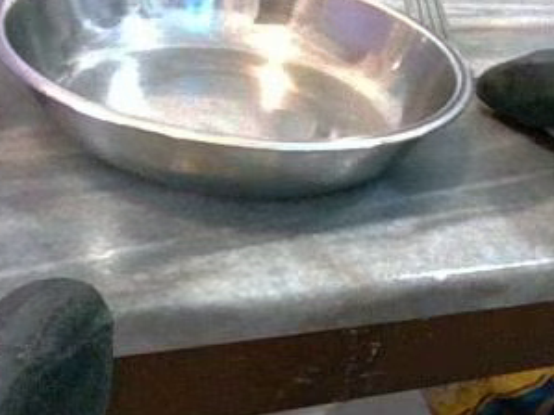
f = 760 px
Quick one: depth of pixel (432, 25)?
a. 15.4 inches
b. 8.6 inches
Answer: a. 15.4 inches
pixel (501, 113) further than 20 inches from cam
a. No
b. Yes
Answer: a. No
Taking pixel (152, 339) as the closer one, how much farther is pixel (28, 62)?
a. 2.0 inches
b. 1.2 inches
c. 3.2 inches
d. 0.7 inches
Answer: a. 2.0 inches
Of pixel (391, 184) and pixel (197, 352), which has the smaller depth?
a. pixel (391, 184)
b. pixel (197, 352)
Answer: b. pixel (197, 352)
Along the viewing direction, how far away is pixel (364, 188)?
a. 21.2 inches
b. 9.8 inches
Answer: b. 9.8 inches
